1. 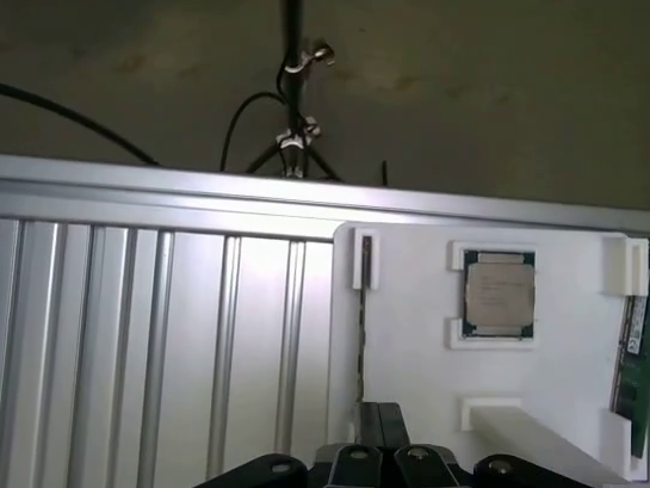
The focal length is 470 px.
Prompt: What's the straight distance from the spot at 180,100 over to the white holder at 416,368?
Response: Roughly 104.3 centimeters

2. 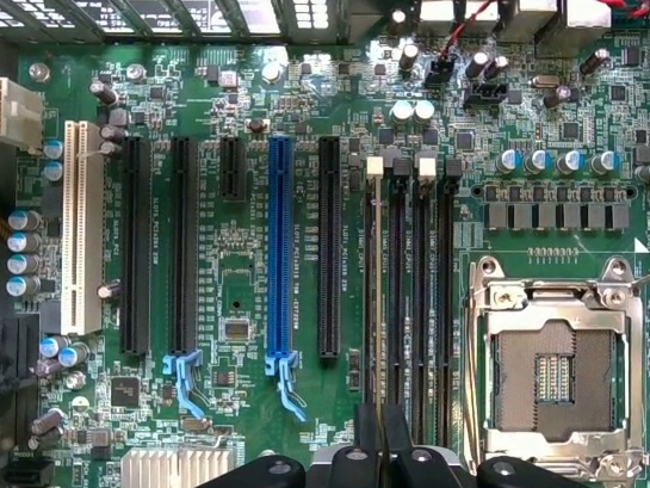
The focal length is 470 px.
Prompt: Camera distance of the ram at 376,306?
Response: Roughly 19.2 centimeters

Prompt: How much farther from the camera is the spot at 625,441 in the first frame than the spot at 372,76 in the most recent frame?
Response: 6.8 centimeters

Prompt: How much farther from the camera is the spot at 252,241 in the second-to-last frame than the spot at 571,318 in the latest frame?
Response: 9.6 centimeters

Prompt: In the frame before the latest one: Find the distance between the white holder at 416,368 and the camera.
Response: Roughly 28.4 centimeters

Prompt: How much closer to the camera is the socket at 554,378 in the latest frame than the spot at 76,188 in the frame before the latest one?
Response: 9.0 centimeters

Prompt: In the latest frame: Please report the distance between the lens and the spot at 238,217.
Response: Roughly 20.3 centimeters

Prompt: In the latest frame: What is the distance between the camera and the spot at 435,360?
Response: Roughly 19.7 centimeters

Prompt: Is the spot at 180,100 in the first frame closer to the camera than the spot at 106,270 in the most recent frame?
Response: No

